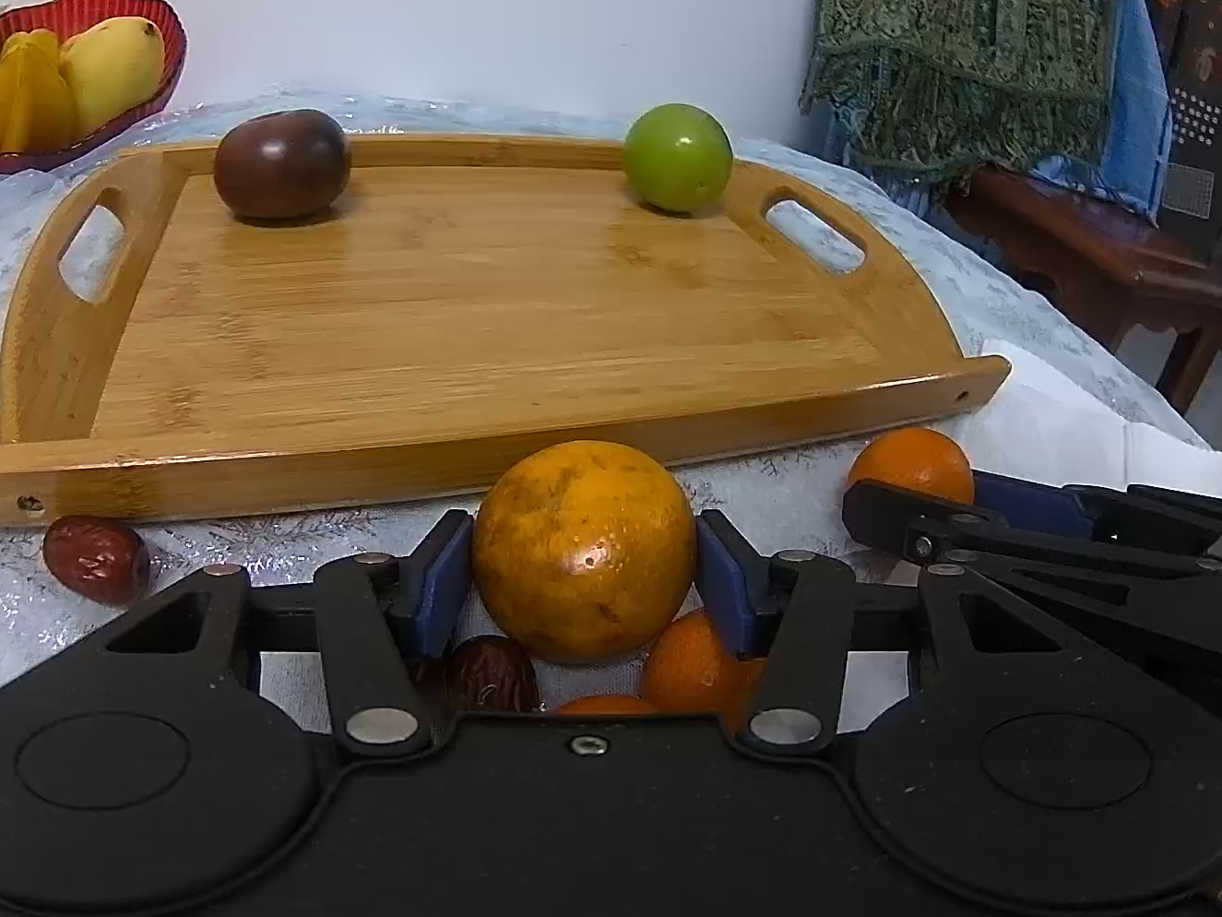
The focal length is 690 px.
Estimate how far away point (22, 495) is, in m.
0.129
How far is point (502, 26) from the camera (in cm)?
67.0
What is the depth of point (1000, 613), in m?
0.079
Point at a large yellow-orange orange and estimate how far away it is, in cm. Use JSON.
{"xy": [585, 550], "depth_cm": 13.1}
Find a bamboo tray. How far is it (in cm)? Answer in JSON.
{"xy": [454, 333], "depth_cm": 23.8}
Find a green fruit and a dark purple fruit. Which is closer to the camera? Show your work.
Green fruit: at (677, 158), depth ≈ 34.0 cm
Dark purple fruit: at (280, 164), depth ≈ 26.7 cm
Comparison: 26.7 < 34.0
Closer to the camera: dark purple fruit
